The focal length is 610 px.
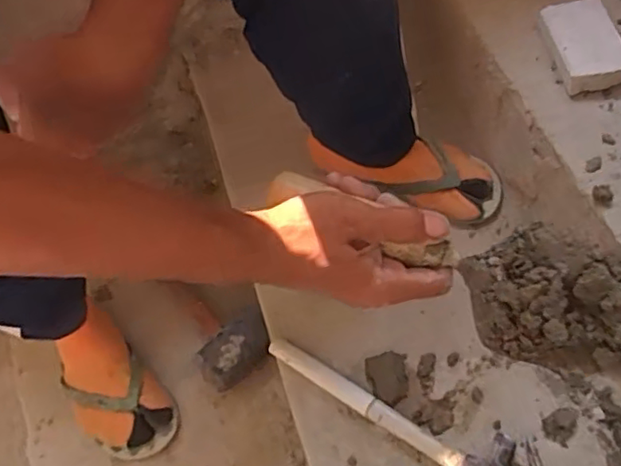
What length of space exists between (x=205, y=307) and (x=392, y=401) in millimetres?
370

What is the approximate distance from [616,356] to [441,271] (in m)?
0.123

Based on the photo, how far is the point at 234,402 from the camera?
0.880 metres

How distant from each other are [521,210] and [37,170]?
1.845ft

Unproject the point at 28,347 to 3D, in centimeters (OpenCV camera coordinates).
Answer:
(-39.7, 16.0, 97.3)

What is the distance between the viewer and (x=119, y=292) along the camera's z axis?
3.345ft

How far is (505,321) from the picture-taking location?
0.408 metres

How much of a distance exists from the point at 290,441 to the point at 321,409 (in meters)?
0.186

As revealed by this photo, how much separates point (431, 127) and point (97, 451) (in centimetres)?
64.0

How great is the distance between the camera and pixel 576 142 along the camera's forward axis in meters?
0.619

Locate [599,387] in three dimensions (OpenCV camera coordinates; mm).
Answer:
(313, 164, 633)

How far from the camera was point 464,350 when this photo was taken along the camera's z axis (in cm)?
68.9

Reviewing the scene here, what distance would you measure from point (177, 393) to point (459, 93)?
22.47 inches

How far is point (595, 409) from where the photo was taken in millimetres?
620

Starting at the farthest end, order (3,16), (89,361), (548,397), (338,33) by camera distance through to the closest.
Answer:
(89,361) → (3,16) → (548,397) → (338,33)

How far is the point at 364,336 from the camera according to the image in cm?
72.2

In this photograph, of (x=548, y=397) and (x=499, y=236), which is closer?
(x=548, y=397)

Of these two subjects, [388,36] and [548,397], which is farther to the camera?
[548,397]

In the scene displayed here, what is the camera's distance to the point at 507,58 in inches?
27.61

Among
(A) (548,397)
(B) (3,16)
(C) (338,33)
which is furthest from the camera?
(B) (3,16)

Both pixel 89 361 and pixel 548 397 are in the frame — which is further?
pixel 89 361

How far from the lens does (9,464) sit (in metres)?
1.064

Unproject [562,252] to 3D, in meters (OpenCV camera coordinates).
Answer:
(0.170, 0.012, 0.390)
